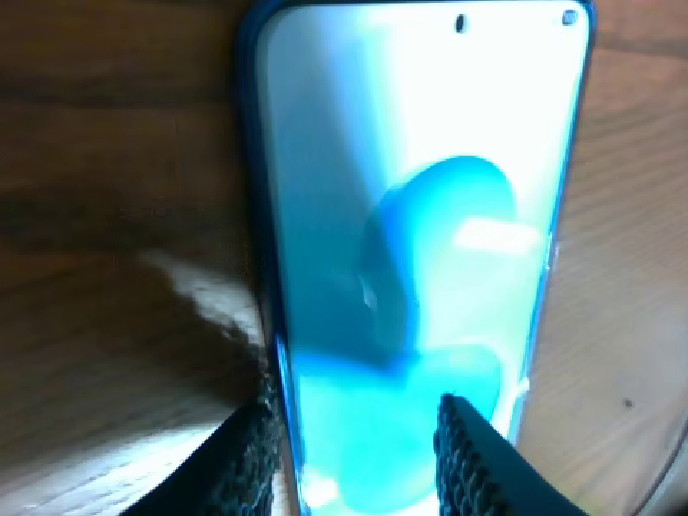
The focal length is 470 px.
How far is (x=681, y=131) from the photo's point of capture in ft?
0.478

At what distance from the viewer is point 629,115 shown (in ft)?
0.419

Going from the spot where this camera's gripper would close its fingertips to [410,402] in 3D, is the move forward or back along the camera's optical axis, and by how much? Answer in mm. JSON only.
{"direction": "forward", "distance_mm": 18}

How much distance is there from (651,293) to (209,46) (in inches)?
7.46

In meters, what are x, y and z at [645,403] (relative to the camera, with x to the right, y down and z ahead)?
(0.157, 0.075, 0.234)

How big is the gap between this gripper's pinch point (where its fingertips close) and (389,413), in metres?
0.018

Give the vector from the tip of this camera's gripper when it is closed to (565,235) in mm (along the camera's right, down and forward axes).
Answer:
(63, -40, 39)

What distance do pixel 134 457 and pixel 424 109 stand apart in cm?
8.5

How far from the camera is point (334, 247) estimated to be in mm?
84

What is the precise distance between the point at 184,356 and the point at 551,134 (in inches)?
3.45

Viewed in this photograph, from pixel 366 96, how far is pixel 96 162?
41mm

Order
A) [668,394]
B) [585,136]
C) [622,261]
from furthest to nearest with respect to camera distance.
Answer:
1. [668,394]
2. [622,261]
3. [585,136]

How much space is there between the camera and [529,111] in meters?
0.093

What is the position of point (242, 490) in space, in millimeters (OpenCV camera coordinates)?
(-16, 37, 75)

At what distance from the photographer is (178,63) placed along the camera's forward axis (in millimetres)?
67

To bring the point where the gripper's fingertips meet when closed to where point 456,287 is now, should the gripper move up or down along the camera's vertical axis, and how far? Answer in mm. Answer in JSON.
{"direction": "up", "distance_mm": 27}

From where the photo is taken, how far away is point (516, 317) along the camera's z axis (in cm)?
12.1

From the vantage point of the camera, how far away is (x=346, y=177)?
0.260ft

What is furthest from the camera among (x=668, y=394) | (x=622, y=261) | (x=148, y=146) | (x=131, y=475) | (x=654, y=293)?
(x=668, y=394)

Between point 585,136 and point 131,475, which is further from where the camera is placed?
point 585,136

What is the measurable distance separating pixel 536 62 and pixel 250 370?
8.3cm

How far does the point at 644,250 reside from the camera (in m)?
0.165

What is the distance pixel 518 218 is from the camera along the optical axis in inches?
4.16

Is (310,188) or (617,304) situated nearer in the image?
(310,188)

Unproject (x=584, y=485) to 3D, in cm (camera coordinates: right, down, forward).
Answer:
(12.4, 11.7, 23.4)

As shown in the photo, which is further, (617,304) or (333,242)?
(617,304)
